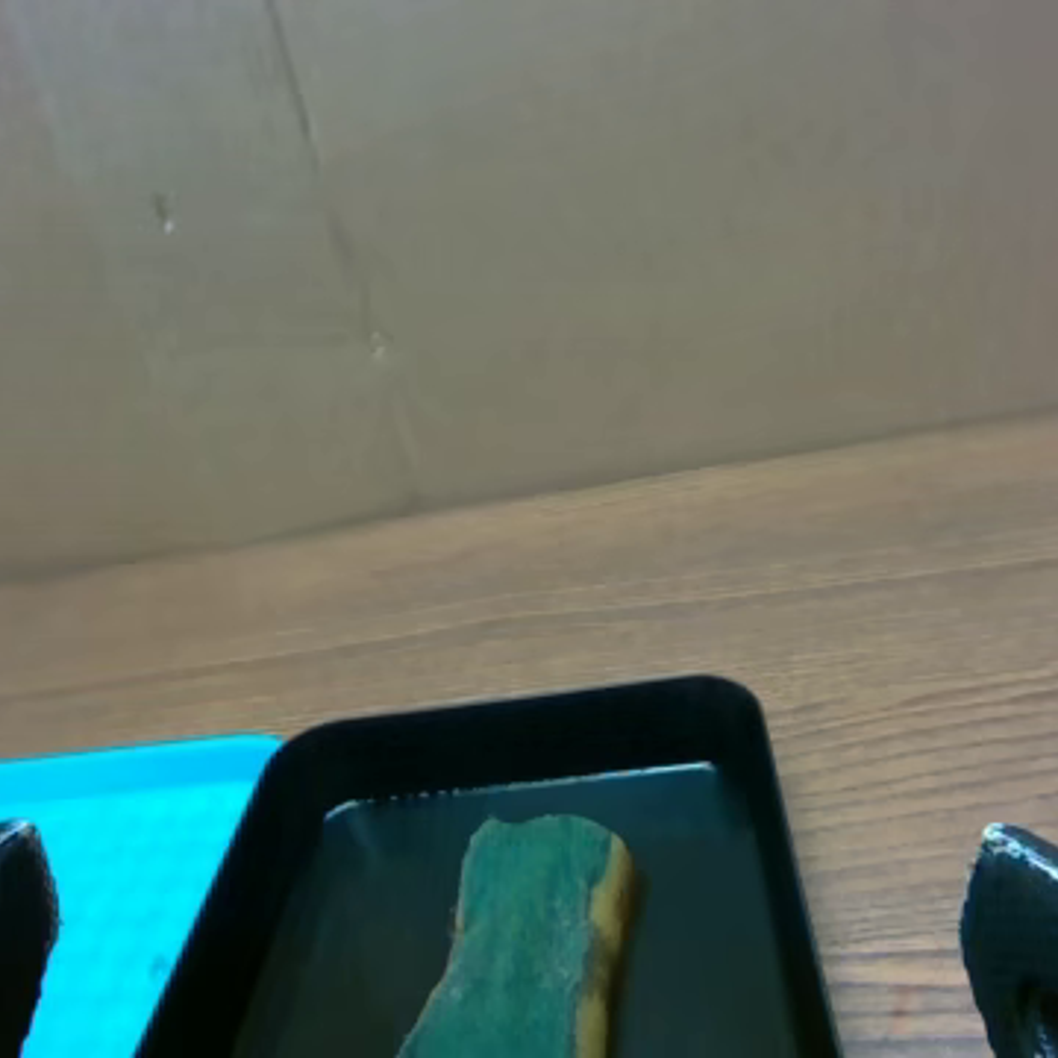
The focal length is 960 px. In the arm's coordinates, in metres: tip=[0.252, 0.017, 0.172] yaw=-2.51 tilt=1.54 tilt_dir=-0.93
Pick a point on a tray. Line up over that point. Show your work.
Tray: pixel (312, 959)
Going straight down, the gripper lands: below the picture
Offset right in the picture ≈ -0.108 m
Offset up in the picture ≈ 0.154 m
Picture right, in the arm's axes = (cos(yaw), sin(yaw)) = (cos(-2.51), sin(-2.51)) = (-0.807, -0.590)
Picture up, in the arm's axes = (-sin(yaw), cos(yaw)) = (0.590, -0.807)
Move = offset right * picture right + offset up * picture up = -0.108 * (-0.807, -0.590) + 0.154 * (0.590, -0.807) = (0.178, -0.061) m
Target = tip + move = (0.252, 0.017) + (0.178, -0.061) = (0.430, -0.044) m
Distance to move = sqrt(0.178^2 + (-0.061)^2) = 0.188 m
Already lined up (within 0.02 m)? 0.188 >= 0.02, so no
